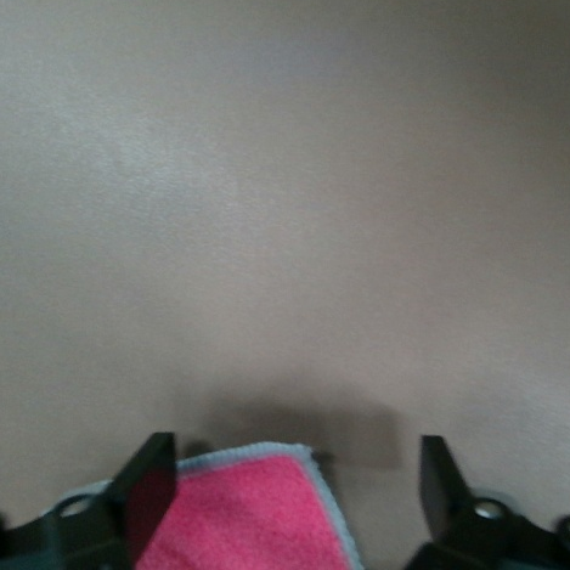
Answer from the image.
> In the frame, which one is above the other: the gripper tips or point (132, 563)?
The gripper tips.
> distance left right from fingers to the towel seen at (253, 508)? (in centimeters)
Left: 1.6 centimeters.
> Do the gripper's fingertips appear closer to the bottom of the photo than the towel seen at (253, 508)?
No.
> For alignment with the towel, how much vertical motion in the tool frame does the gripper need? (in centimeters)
Down: 1.5 centimeters.
